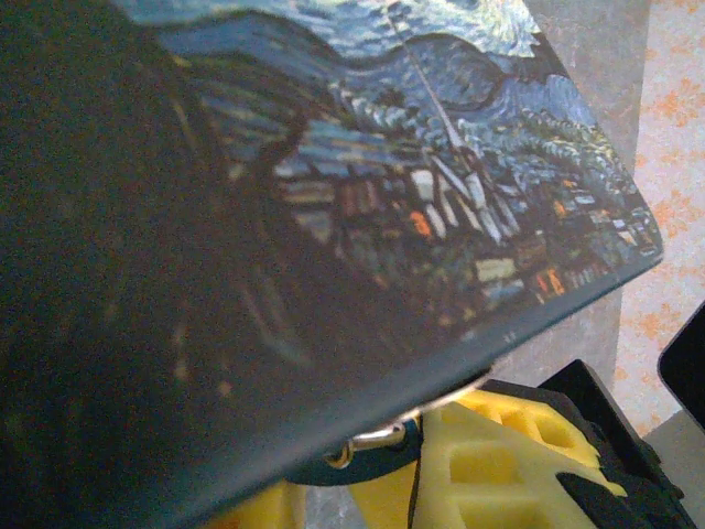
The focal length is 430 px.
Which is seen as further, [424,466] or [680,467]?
[680,467]

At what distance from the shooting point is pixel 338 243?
0.180 ft

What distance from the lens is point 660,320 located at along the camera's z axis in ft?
1.775

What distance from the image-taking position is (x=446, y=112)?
71mm

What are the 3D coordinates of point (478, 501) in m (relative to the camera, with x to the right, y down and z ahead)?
(0.018, 0.032, 0.058)

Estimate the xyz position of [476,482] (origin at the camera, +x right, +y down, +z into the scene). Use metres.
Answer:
(0.022, 0.036, 0.072)

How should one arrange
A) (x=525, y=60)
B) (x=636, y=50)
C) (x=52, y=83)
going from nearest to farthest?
(x=52, y=83) < (x=525, y=60) < (x=636, y=50)

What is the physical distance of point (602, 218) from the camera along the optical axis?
0.272 feet

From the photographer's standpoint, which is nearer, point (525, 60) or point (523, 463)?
point (523, 463)

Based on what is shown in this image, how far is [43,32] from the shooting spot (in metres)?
0.042

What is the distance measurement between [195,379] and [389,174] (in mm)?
37

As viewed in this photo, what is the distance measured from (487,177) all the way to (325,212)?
0.031m

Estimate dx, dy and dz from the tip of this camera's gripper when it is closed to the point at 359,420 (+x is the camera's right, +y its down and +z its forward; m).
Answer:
(0.000, -0.017, -0.045)

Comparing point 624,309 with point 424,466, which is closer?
point 424,466

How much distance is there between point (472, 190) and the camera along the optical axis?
2.68 inches

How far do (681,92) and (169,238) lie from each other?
703 mm

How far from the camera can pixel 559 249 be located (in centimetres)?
7.2

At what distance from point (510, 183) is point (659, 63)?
673mm

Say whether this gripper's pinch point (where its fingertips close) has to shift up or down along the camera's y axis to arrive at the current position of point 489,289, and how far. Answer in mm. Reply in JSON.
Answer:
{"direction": "up", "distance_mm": 31}

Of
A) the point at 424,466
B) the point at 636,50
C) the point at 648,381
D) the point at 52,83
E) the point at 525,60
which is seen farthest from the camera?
the point at 648,381

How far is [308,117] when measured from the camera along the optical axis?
2.27 inches

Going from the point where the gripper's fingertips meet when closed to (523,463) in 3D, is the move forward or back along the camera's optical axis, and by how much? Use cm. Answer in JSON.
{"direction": "back", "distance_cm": 2.8}

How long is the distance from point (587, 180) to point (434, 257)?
46 mm

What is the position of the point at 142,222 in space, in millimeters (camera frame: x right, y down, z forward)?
(-22, -5, 45)

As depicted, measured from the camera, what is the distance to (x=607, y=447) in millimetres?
132

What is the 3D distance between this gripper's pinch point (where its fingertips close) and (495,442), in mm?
32

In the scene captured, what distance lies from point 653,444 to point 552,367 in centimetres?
25.7
